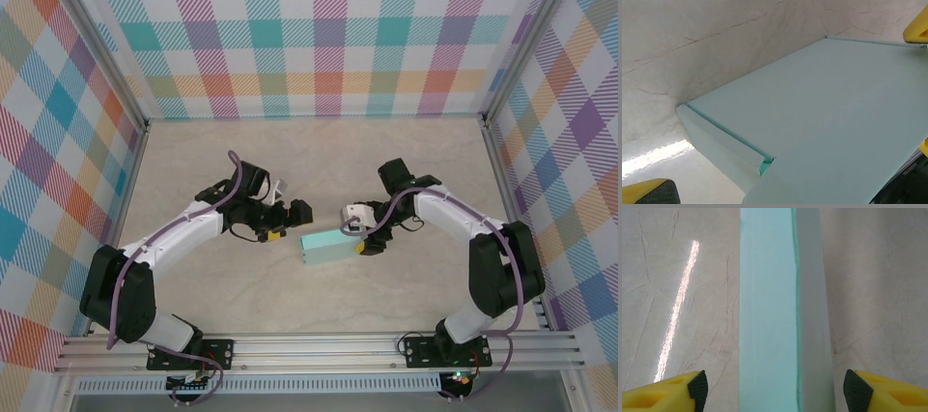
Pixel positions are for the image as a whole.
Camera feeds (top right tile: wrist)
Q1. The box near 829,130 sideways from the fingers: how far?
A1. right: 0.8 centimetres

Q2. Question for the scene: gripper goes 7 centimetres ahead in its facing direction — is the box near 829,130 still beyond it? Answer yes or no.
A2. no

